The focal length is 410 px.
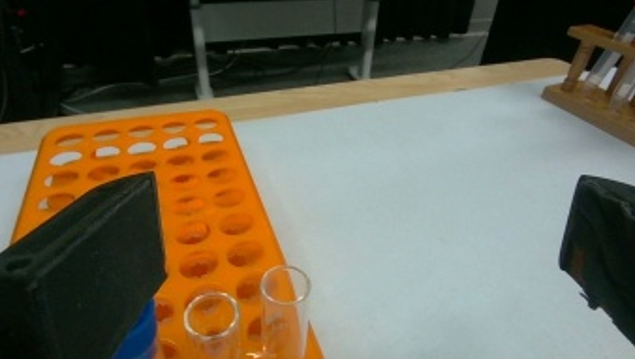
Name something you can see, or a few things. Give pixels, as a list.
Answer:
- blue-capped tube [134, 352]

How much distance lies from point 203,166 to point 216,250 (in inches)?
2.90

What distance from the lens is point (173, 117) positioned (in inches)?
12.04

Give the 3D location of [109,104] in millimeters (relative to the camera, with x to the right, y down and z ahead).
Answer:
(-863, -313, 1694)

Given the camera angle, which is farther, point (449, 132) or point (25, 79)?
point (25, 79)

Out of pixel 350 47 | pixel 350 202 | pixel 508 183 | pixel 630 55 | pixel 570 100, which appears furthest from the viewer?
pixel 350 47

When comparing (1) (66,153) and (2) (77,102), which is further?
(2) (77,102)

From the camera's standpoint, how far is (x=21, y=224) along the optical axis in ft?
0.688

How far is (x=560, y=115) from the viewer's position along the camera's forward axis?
0.452m

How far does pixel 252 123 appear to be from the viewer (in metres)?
0.397

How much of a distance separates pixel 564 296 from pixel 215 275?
213 millimetres

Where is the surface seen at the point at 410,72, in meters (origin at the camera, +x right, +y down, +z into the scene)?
(0.492, -0.565, 2.134)

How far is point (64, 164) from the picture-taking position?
25.4 centimetres

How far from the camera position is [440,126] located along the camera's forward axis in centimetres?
41.5

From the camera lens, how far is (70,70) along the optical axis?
6.209ft

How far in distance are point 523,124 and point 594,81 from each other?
106mm

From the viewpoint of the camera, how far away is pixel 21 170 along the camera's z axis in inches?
12.68

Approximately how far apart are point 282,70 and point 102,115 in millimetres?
1679
